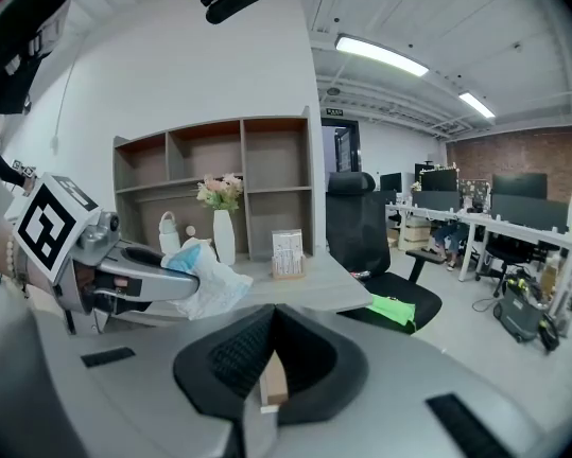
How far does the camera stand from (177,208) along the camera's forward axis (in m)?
0.650

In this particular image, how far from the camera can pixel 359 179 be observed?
1.033 m

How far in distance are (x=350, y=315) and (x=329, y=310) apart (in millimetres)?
479

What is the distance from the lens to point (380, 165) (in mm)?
3492

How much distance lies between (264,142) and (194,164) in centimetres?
33.1

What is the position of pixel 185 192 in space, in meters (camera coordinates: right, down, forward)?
(-0.453, -0.166, 0.629)

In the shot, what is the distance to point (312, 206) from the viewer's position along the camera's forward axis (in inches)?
24.19

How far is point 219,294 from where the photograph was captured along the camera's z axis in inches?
6.16

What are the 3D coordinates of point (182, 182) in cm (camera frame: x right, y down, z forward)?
(-39.3, -17.7, 52.2)

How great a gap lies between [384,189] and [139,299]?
3768mm

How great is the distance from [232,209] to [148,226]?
0.511 meters

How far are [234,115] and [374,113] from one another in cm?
395.7

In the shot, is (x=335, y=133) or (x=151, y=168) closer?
(x=151, y=168)

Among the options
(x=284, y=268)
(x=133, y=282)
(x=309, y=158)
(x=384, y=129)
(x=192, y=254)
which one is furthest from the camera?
(x=384, y=129)

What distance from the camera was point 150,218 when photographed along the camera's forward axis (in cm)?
63.6

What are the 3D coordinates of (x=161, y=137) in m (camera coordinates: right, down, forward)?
(-0.511, -0.387, 0.498)

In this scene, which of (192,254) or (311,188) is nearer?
(192,254)

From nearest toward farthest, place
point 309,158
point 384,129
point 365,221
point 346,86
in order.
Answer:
point 309,158 → point 365,221 → point 346,86 → point 384,129

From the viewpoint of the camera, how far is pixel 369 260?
100.8 centimetres

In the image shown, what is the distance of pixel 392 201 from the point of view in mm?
2773

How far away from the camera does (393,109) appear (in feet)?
9.118

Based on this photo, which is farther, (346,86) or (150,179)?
(346,86)

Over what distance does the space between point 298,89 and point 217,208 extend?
67.7cm
